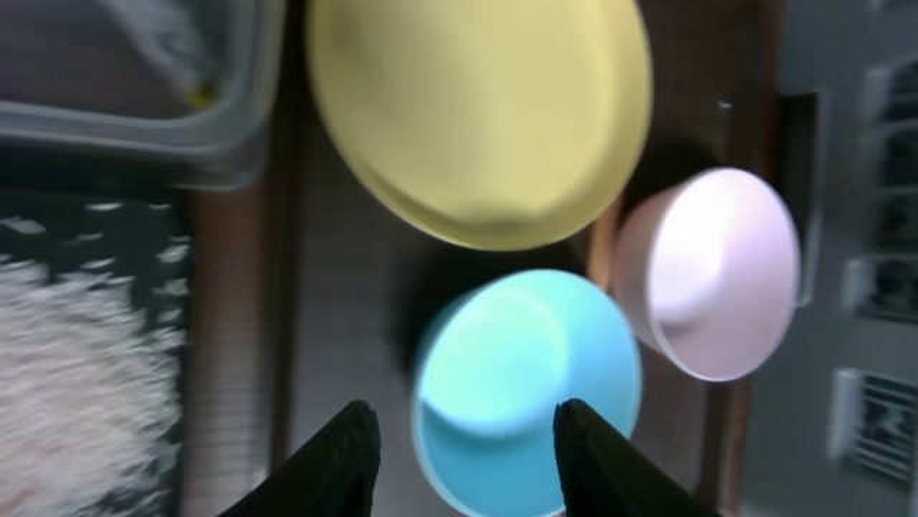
Going by the hand-eye camera, the hand must shift toward the yellow plate located at (482, 94) up.
The separation between the fingertips and the light blue bowl located at (527, 346) measures seventeen centimetres.
The yellow plate located at (482, 94) is at a depth of twenty-five centimetres.
